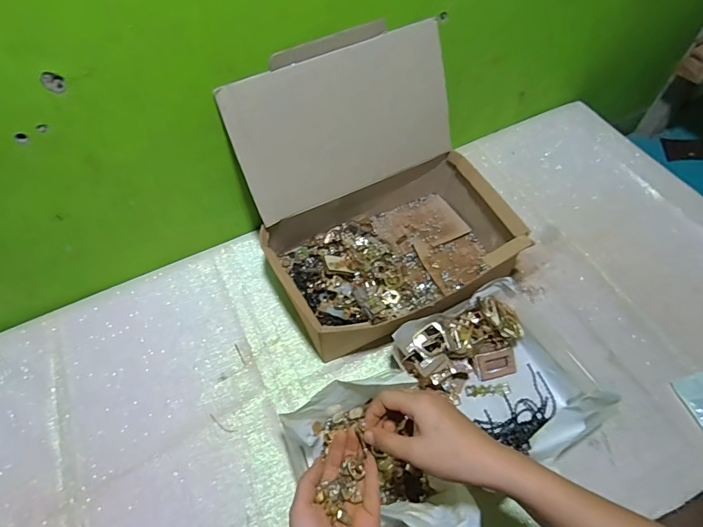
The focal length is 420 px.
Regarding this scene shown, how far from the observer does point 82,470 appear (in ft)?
1.749

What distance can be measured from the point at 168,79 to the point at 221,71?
0.061 m

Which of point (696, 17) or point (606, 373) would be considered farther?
point (696, 17)

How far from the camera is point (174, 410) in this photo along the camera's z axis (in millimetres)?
572

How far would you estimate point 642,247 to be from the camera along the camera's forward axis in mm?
681

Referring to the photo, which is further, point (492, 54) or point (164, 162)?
point (492, 54)

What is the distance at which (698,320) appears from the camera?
0.622 metres

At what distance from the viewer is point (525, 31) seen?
2.185ft

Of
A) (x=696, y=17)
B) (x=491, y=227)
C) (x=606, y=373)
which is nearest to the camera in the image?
(x=606, y=373)

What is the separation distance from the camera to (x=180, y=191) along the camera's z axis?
591mm

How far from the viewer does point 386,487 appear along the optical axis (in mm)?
487

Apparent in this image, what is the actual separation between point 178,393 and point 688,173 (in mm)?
1109

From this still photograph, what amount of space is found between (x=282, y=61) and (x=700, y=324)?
2.199 feet

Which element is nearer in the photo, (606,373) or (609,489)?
(609,489)

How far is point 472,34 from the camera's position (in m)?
0.624

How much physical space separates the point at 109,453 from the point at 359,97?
583mm

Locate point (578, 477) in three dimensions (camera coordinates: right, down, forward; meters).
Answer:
(0.270, 0.256, 0.528)

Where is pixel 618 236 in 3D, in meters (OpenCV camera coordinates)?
(0.417, -0.045, 0.688)

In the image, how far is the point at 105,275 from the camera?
661 millimetres

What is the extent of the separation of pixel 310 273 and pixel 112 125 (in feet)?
1.048

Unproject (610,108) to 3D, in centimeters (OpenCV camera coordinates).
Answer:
(60.0, -36.4, 101.5)

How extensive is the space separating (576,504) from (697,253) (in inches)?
20.75

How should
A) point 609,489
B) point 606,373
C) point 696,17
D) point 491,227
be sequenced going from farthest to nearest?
point 696,17, point 491,227, point 606,373, point 609,489
